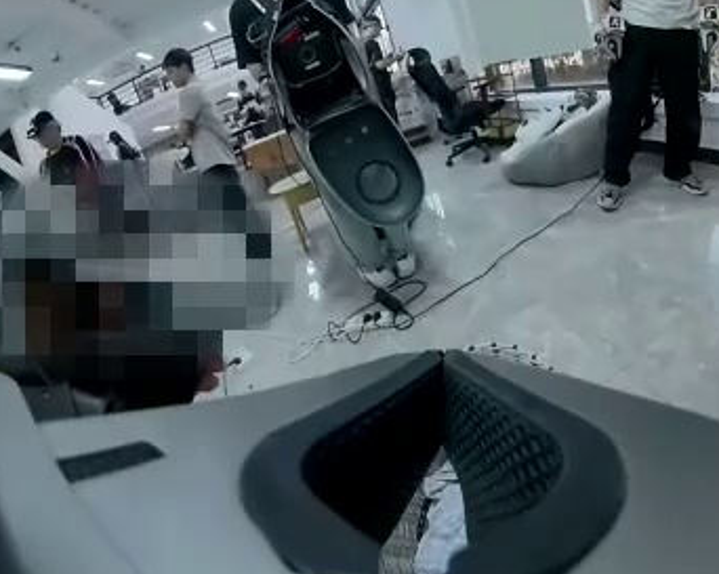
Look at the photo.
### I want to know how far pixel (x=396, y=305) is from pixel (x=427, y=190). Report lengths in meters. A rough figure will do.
1.3 m

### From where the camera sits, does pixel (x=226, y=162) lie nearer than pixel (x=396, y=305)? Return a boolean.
false

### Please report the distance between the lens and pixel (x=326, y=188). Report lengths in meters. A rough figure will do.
1.1 m

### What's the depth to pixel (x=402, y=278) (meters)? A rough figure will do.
1.5 m

